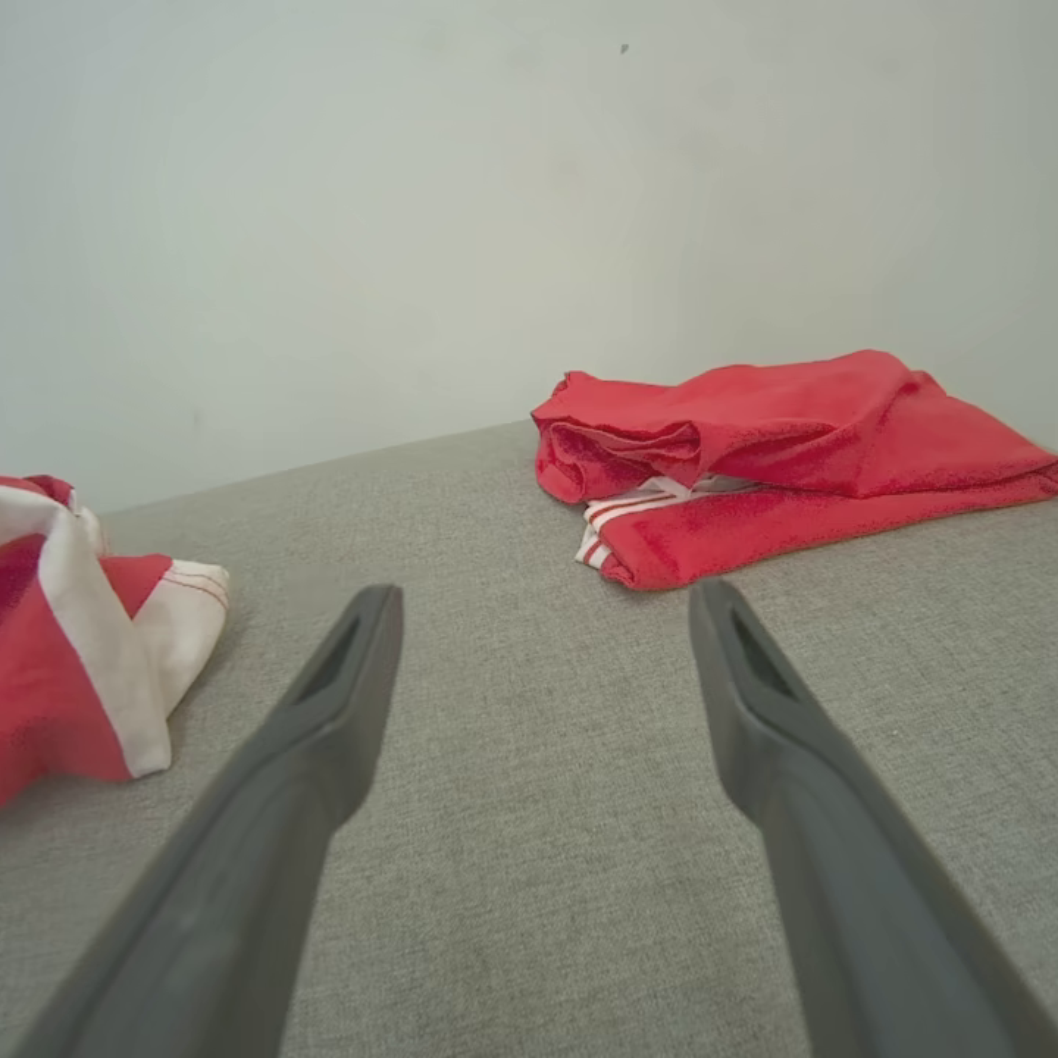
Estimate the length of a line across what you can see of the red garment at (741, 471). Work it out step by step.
Real size ~ 22.7 cm
Edge pixels: (543, 486), (1041, 449)
Size in pixels = sqrt((1041 - 543)**2 + (486 - 449)**2) = 499 px
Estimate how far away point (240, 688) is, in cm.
25.8
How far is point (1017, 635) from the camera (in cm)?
24.4
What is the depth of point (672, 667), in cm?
24.6
